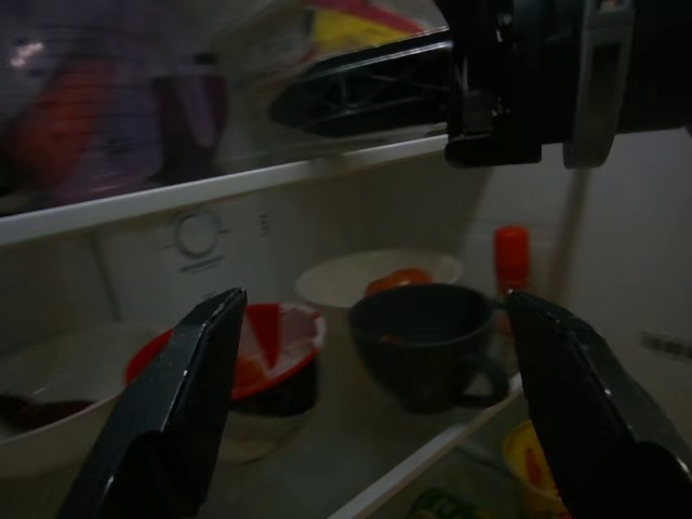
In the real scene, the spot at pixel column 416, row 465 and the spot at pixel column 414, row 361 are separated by 5.7 cm, point to point.
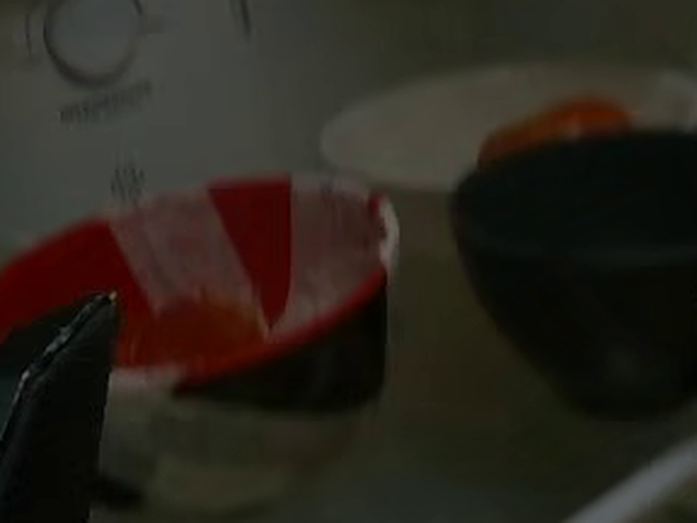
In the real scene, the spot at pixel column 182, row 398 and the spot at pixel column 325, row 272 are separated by 10.2 cm, point to point.
